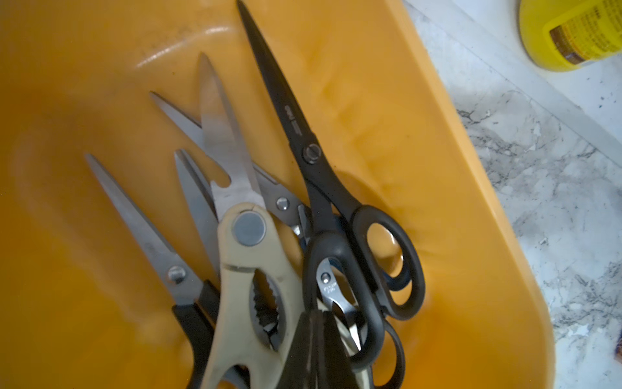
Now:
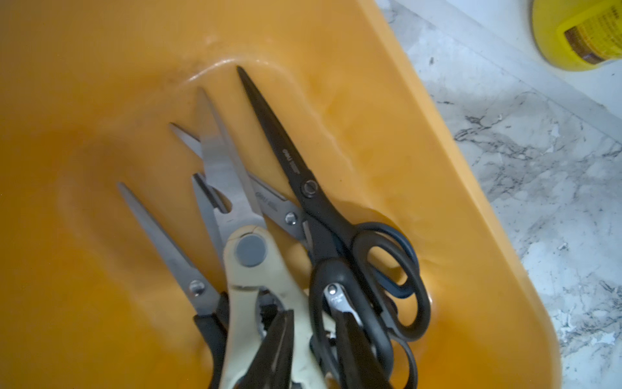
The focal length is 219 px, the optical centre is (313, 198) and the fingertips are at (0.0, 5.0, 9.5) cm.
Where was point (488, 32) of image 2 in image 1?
[478, 27]
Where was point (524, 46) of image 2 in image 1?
[511, 44]
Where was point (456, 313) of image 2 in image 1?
[447, 303]
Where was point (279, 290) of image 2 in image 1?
[276, 274]
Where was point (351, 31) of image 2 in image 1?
out of view
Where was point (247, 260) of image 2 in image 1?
[244, 238]
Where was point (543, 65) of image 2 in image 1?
[528, 65]
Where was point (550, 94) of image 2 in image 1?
[533, 93]
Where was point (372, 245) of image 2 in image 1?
[373, 221]
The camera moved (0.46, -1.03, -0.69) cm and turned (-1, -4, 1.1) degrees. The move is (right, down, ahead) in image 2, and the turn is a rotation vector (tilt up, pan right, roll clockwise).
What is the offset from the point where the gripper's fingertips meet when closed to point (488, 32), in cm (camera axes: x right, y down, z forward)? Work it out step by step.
Same point in image 1: (478, 27)
Lens distortion: small
Without the rotation = (478, 27) rotated by (1, 4, -1.1) degrees = (502, 7)
Parallax in y = 7 - 32 = -25 px
Pixels from centre = 7 - 198 = -191 px
Depth = (focal length · move down - pixels from centre · move ahead) / parallax = (219 · (-1.03) - (-191) · (-0.69)) / (-25) = (-225.57 - 131.79) / (-25) = -357.36 / (-25) = 14.3 cm
Right of the camera ≈ 11.4 cm
Down from the camera ≈ -10.2 cm
Offset = (right, down, depth) - fingertips = (11.4, -10.2, 14.3) - (0.0, 5.0, 9.5) = (11.4, -15.2, 4.8) cm
Would closing now pinch that exact spot? no
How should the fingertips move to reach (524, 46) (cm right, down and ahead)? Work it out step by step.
Same point in image 1: (511, 44)
Lens distortion: small
Without the rotation = (511, 44) rotated by (1, 4, -1.1) degrees = (540, 23)
Parallax in y = 23 - 46 = -23 px
Pixels from centre = 23 - 198 = -175 px
Depth = (focal length · move down - pixels from centre · move ahead) / parallax = (219 · (-1.03) - (-175) · (-0.69)) / (-23) = (-225.57 - 120.75) / (-23) = -346.32 / (-23) = 15.1 cm
Right of the camera ≈ 14.6 cm
Down from the camera ≈ -9.8 cm
Offset = (right, down, depth) - fingertips = (14.6, -9.8, 15.1) - (0.0, 5.0, 9.5) = (14.6, -14.8, 5.6) cm
Would closing now pinch that exact spot? no
